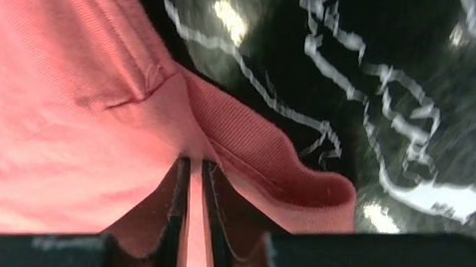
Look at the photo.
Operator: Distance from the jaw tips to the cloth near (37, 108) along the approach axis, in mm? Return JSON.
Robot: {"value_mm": 16}
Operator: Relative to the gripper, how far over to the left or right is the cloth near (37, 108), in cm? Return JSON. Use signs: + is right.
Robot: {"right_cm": -5.9}
